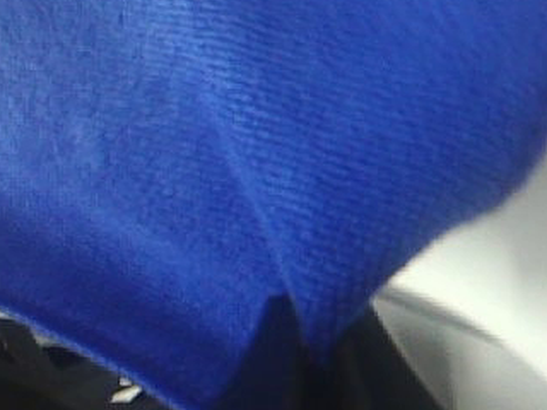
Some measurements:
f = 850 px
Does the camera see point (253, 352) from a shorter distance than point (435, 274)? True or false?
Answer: True.
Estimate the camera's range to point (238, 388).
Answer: Roughly 93 mm from the viewpoint.
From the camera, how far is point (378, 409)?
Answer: Around 88 mm.
